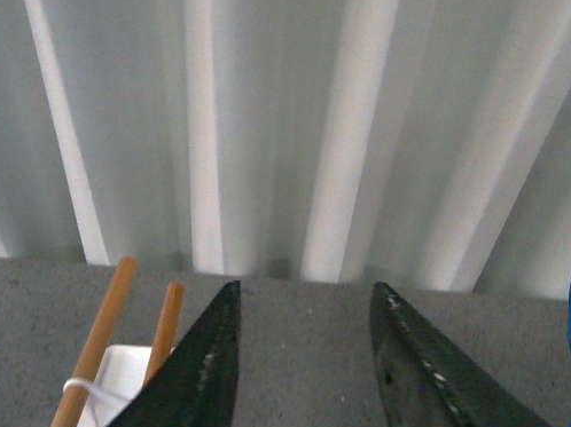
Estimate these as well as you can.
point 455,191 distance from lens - 526 millimeters.
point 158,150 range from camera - 517 millimeters.
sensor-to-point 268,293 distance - 577 millimeters.
